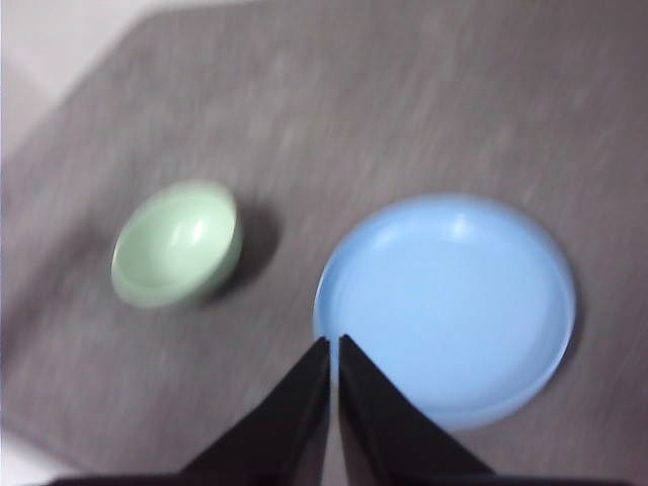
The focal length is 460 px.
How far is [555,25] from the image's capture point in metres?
0.532

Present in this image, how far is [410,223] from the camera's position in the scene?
431 millimetres

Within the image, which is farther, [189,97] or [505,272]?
[189,97]

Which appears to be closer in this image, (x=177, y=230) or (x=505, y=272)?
(x=505, y=272)

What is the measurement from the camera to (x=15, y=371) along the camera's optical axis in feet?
1.625

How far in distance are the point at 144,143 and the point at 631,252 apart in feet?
1.988

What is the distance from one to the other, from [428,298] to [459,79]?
0.281 meters

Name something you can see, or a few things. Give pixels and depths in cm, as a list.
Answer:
- blue plate (451,304): 38.4 cm
- green bowl (177,243): 50.6 cm

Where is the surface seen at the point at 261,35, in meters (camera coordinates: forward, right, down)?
(0.726, -0.111, -0.326)

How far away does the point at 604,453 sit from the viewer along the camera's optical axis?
297mm

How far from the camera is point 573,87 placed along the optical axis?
473 millimetres

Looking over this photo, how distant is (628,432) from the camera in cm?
30.0

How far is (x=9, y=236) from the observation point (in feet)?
2.086

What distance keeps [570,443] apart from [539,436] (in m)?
0.019

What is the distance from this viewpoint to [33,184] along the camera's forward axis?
2.257ft

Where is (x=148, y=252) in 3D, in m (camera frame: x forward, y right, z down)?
(0.493, -0.198, 0.012)

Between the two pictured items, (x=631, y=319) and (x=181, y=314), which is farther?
(x=181, y=314)

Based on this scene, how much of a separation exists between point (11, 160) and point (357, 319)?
681 mm
